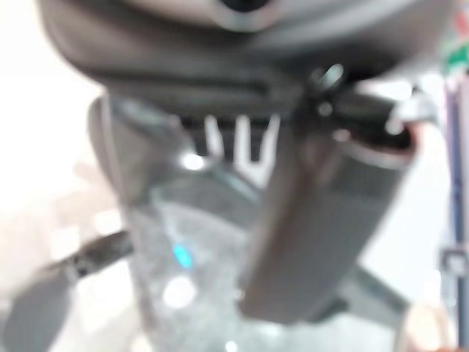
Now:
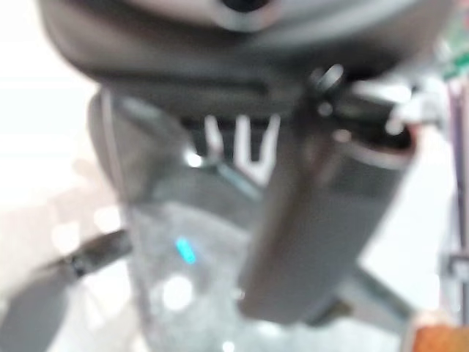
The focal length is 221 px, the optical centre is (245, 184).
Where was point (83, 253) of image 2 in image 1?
[84, 254]
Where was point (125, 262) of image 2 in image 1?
[127, 262]
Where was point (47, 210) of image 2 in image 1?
[48, 213]
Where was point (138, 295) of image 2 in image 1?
[139, 294]
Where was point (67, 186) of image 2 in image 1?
[67, 189]
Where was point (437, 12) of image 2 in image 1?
on the gripper
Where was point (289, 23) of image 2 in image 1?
on the gripper
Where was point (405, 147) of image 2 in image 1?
on the gripper
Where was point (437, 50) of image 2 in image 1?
on the gripper
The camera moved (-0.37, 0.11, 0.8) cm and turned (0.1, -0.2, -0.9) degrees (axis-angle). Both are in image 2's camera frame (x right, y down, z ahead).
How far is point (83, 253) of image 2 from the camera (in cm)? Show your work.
Same point in image 1: (84, 254)
Lens distortion: small
Corrected for the turn = (84, 254) rotated by (-0.1, 0.2, 0.9) degrees = (84, 252)
Shift in x = 84 − 83 = 1 px, too small to triangulate
Estimated depth ≈ 35.9 cm
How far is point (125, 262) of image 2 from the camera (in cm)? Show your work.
Same point in image 1: (127, 262)
Lens distortion: small
Corrected for the turn = (127, 262) rotated by (-0.1, 0.2, 0.9) degrees = (127, 260)
Shift in x = 127 − 125 = 2 px, too small to triangulate
Estimated depth ≈ 42.2 cm
